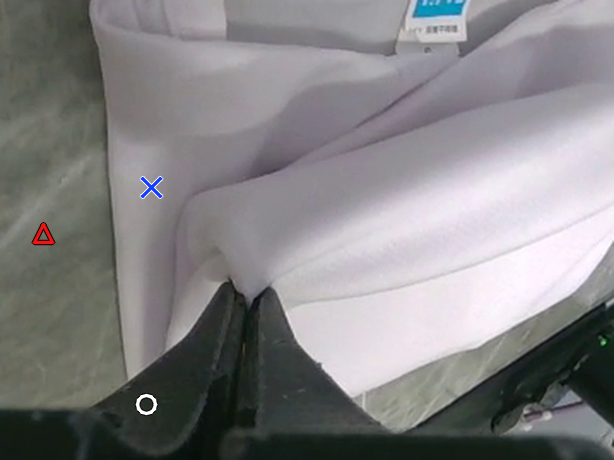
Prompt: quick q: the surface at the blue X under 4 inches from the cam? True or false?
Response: false

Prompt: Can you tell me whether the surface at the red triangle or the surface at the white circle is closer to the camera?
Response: the surface at the white circle

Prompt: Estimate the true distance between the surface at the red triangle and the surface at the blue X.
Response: 1.3 inches

